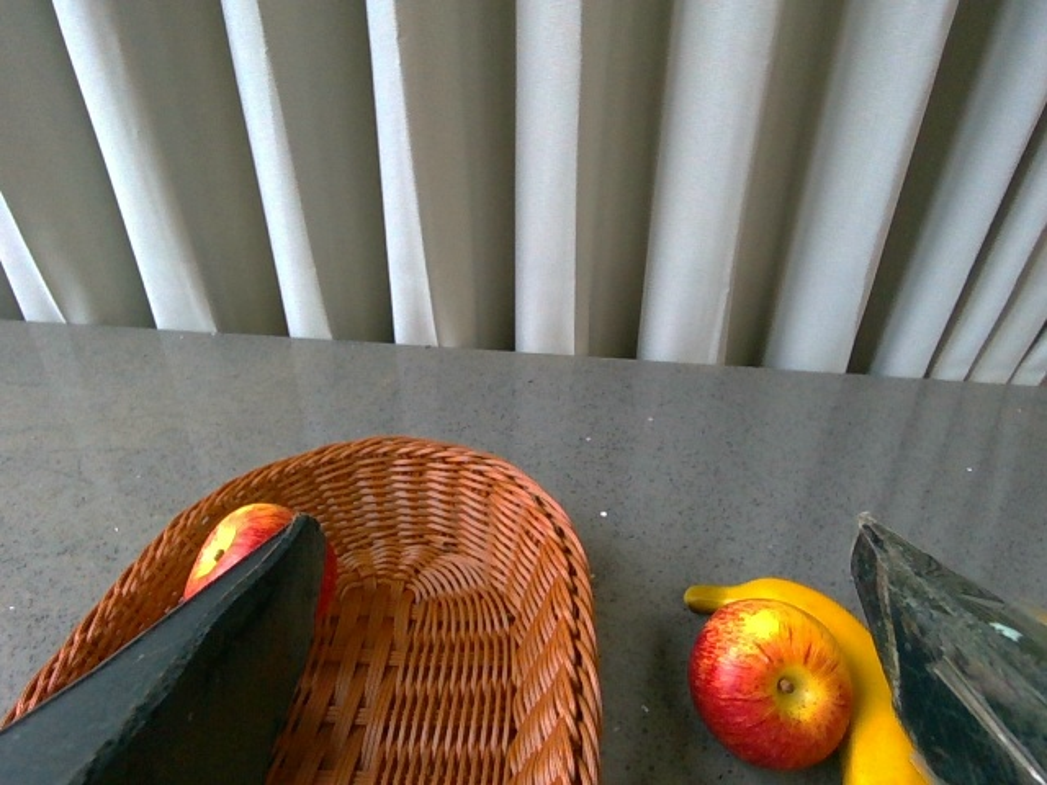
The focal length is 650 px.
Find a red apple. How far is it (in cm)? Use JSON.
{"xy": [772, 694], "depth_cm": 29.1}
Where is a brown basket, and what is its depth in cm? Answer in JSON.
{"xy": [452, 666], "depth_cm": 34.5}
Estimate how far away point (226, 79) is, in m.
0.606
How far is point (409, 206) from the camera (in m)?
0.600
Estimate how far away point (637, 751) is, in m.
0.327
